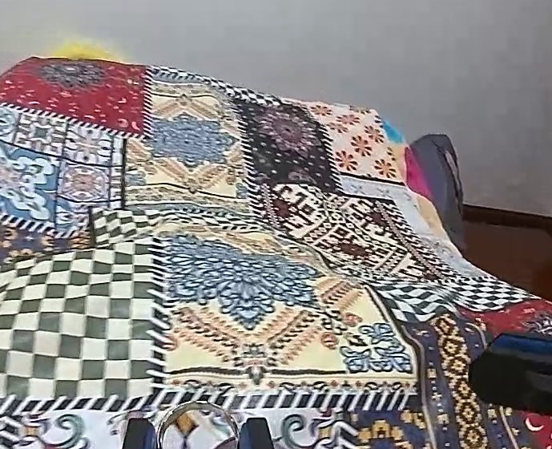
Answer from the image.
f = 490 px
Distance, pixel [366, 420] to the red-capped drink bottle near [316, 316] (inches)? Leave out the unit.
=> not in this picture
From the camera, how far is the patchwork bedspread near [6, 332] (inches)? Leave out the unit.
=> 10.1
